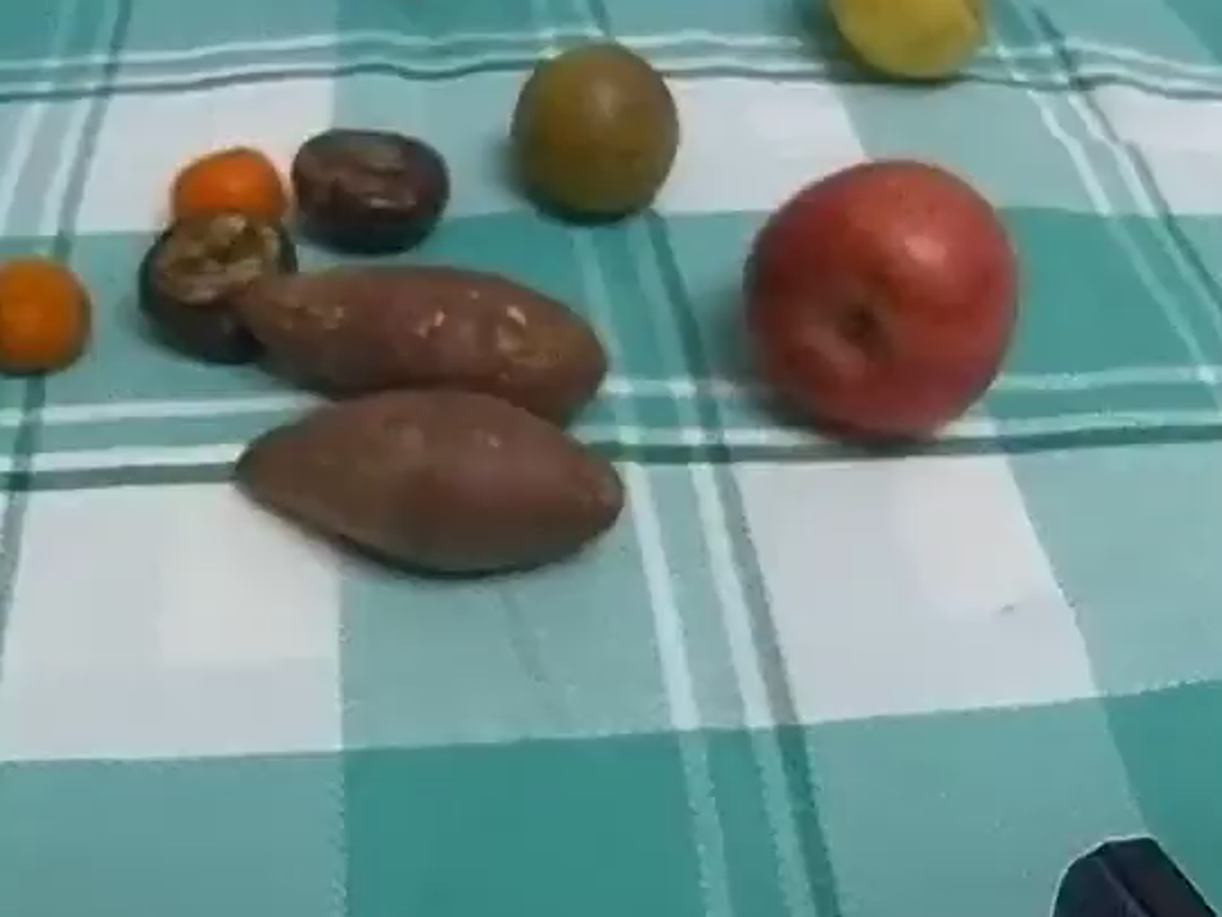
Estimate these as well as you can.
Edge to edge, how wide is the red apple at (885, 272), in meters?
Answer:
0.066 m
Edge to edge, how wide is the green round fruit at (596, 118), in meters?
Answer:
0.047 m
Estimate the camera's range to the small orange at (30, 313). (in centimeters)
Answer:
35.0 cm
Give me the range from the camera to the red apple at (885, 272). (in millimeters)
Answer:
310 mm
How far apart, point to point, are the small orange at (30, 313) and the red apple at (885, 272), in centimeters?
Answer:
21.3 cm
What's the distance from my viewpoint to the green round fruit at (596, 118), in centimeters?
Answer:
38.3 cm
